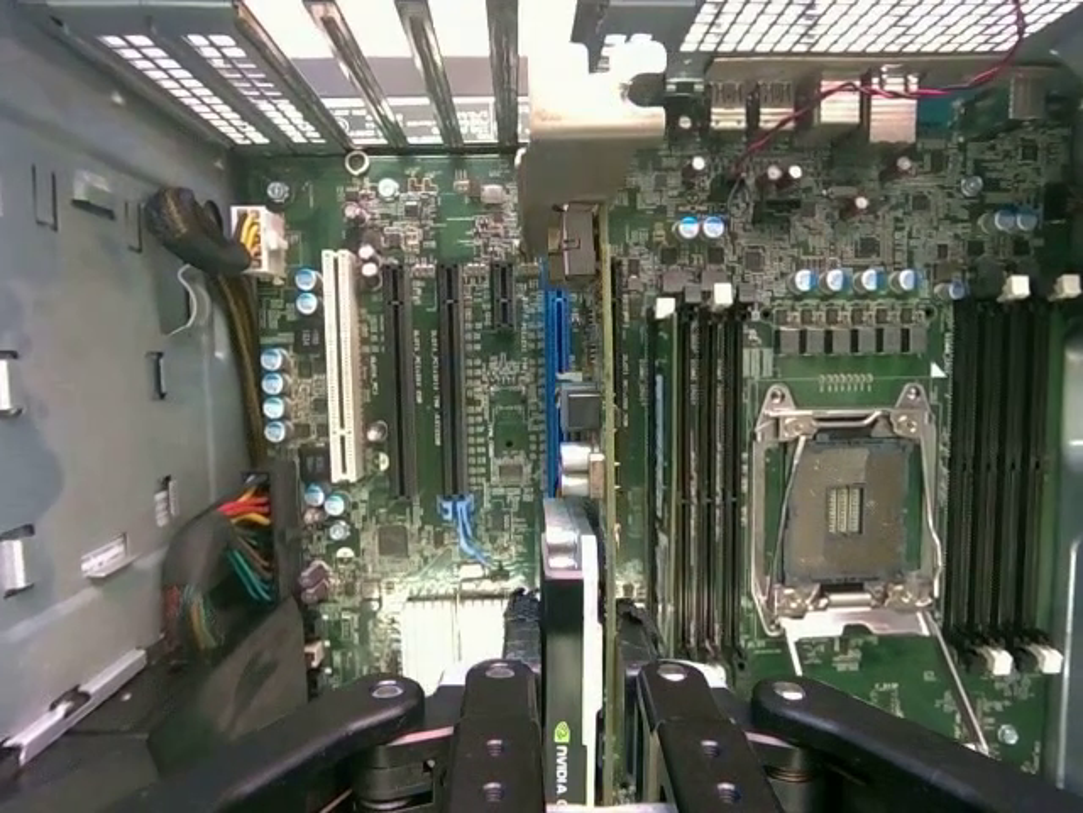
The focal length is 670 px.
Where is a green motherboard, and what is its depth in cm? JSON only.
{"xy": [845, 188], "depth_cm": 25.8}
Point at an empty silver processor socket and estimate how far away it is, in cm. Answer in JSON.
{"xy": [845, 508], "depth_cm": 26.9}
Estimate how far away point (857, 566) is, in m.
0.270
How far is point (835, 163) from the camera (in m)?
0.258
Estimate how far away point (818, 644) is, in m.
0.274
